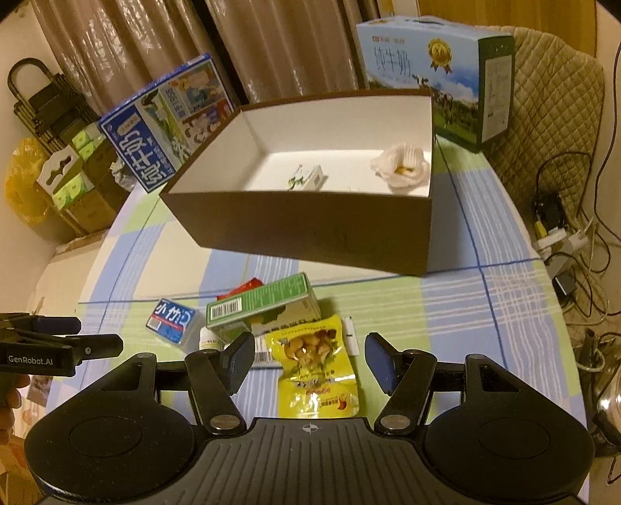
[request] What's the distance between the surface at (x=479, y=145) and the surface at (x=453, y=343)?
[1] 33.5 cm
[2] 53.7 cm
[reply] [1]
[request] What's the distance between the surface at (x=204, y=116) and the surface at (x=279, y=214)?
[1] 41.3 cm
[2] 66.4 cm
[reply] [1]
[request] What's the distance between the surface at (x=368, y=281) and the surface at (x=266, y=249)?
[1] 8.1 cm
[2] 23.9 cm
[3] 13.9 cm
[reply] [3]
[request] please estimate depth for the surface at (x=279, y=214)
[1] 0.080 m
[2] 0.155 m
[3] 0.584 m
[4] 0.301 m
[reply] [4]
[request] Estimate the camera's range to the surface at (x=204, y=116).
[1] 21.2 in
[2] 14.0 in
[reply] [1]
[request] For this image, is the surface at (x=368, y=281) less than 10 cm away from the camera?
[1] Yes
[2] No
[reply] [2]
